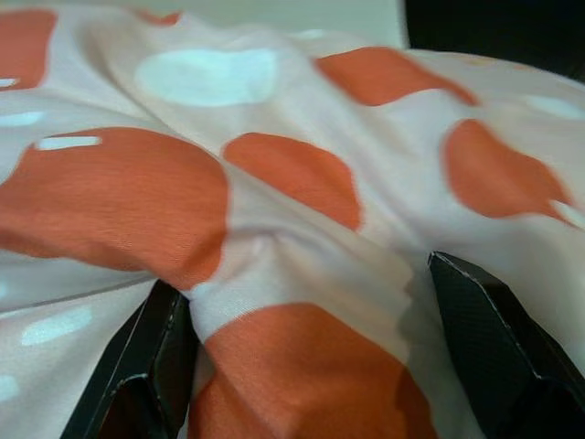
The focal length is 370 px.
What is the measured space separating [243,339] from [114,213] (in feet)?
0.126

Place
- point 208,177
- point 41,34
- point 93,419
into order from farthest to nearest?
point 41,34 > point 208,177 > point 93,419

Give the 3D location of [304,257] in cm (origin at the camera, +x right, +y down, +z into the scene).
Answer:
(0.3, 1.0, 8.6)

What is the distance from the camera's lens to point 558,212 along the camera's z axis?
0.095 m

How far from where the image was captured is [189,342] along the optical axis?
8.3cm

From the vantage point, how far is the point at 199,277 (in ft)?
0.256

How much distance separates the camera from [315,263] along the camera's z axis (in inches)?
3.42

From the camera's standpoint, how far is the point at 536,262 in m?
0.092

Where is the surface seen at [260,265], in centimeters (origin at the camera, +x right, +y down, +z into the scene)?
(-0.7, 1.1, 8.0)

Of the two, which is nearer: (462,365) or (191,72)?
(462,365)

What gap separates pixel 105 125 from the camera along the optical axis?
96 mm

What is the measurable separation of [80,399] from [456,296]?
0.083 metres

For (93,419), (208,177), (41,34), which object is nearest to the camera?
(93,419)

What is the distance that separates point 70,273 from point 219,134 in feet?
0.178

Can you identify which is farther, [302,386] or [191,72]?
[191,72]

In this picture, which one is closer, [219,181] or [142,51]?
[219,181]

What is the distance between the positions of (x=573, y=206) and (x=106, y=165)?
0.392 feet

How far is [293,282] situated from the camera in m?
0.080

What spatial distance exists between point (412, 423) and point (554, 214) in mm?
63

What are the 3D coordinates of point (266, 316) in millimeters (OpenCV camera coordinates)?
(-5, 20, 74)

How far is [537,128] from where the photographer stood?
0.402 ft

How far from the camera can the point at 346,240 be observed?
0.096m

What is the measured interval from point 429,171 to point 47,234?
0.096 meters
